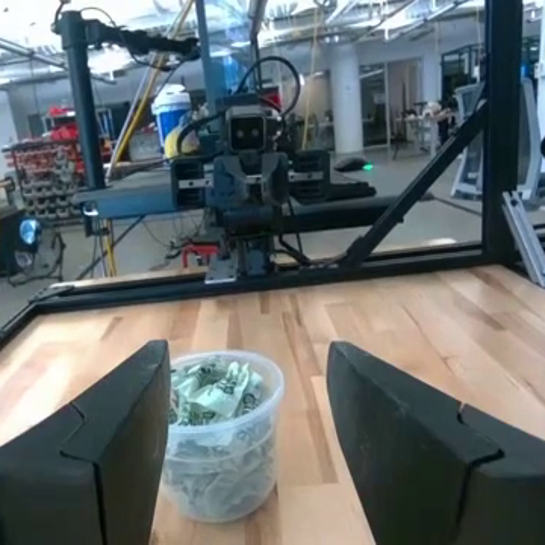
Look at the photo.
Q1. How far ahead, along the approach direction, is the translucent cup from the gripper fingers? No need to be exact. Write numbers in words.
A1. twelve centimetres

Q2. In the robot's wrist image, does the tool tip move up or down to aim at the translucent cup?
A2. down

